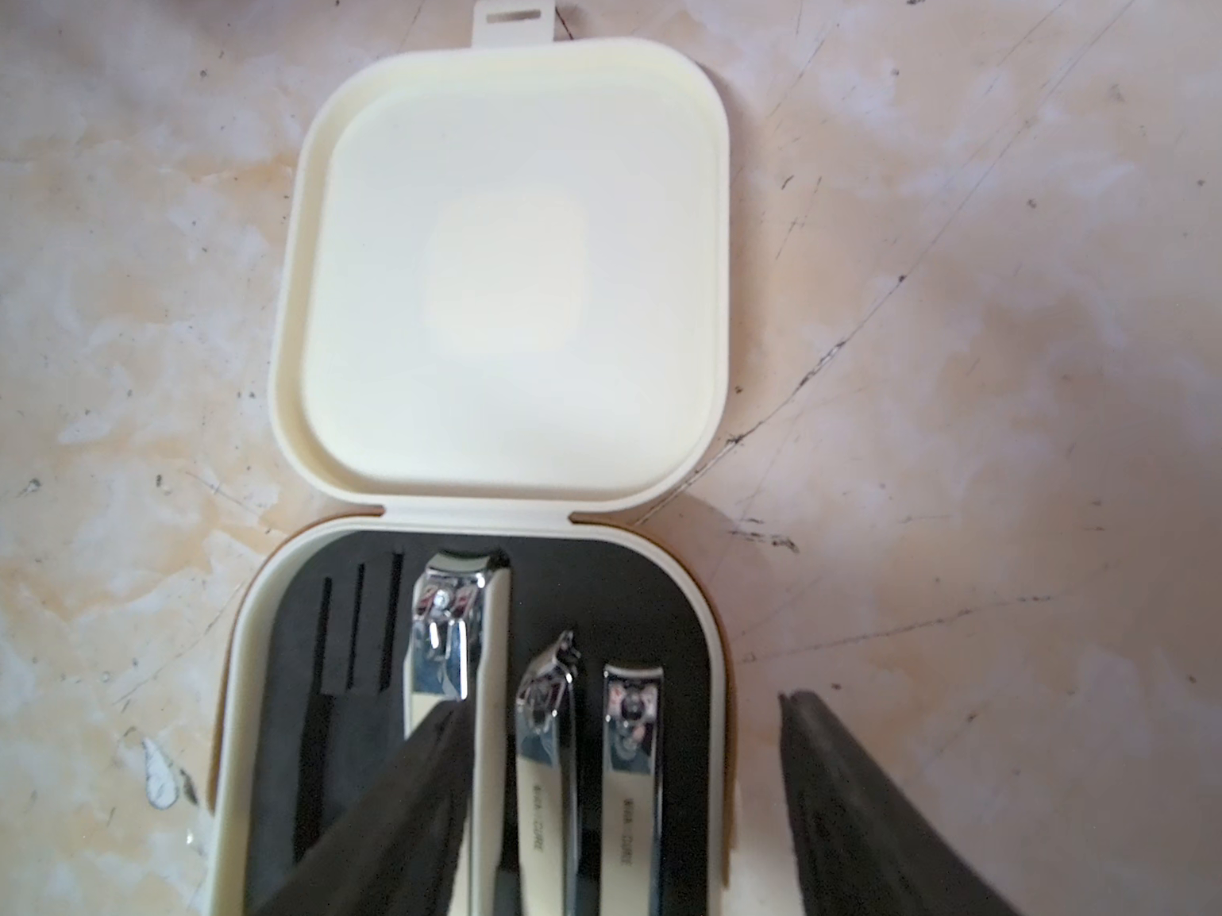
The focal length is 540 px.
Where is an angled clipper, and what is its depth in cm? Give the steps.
Location: (544, 715)
Opposite edges: (516, 778), (575, 777)
Span in pixels = √((575 - 516)² + (778 - 777)²) = 59 px
Real span ≈ 1.2 cm
Distance from the camera = focal length · real span / span in pixels = 540 · 1.2 / 59 = 11.0 cm
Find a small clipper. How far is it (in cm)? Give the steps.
Location: (632, 715)
Opposite edges: (602, 794), (659, 795)
Span in pixels = √((659 - 602)² + (795 - 794)²) = 57 px
Real span ≈ 1.1 cm
Distance from the camera = focal length · real span / span in pixels = 540 · 1.1 / 57 = 10.4 cm
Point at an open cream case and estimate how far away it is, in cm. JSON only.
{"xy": [245, 675], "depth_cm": 11.9}
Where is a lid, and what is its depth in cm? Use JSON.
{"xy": [512, 286], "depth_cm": 13.8}
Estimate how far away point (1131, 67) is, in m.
0.136
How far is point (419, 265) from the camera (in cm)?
14.2
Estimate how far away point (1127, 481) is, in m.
0.121
